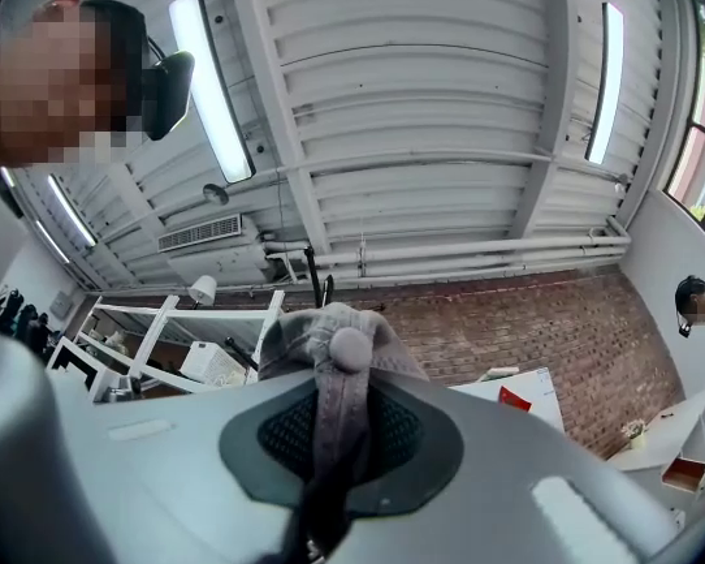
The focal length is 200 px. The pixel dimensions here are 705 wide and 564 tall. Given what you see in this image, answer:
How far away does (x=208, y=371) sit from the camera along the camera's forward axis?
2.943 ft

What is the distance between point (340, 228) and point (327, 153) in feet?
2.244

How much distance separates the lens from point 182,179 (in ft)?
4.354

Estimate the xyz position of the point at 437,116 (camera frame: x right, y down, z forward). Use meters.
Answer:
(0.575, -1.088, 1.002)

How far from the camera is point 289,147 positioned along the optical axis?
1048 mm

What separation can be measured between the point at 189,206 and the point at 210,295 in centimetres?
107.3

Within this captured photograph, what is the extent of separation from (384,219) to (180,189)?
199.2 cm

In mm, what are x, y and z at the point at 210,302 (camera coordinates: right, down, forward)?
(-1118, 175, 1343)

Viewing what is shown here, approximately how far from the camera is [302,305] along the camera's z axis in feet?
5.970

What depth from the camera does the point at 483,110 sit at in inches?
35.82

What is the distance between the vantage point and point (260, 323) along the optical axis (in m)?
1.010

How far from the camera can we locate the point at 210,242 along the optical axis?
1597mm

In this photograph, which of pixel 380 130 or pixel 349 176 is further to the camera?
pixel 349 176

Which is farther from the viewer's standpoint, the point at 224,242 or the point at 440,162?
the point at 224,242

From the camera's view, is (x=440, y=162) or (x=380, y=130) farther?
(x=440, y=162)

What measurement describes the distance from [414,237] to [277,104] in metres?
1.523

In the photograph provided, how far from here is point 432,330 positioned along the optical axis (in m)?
1.450
